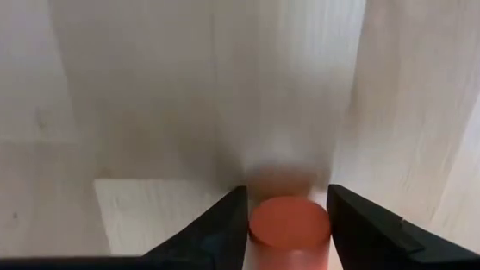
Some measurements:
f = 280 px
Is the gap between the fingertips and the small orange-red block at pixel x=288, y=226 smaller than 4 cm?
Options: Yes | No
Yes
